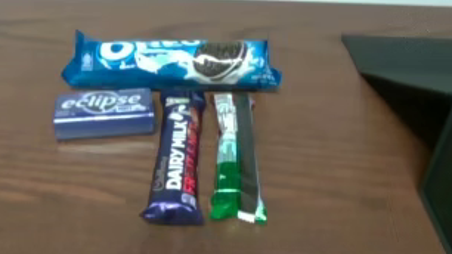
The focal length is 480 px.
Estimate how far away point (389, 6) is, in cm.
61.5
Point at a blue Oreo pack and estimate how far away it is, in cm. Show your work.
Pixel: (158, 64)
Endpoints: (71, 59), (268, 63)
Span in pixels = sqrt((268 - 71)^2 + (63 - 59)^2) = 197 px
Real span ≈ 17.0 cm
Depth = focal length * real span / span in pixels = 480 * 17.0 / 197 = 41.4 cm
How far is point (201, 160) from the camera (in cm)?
35.0
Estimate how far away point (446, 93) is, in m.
0.32
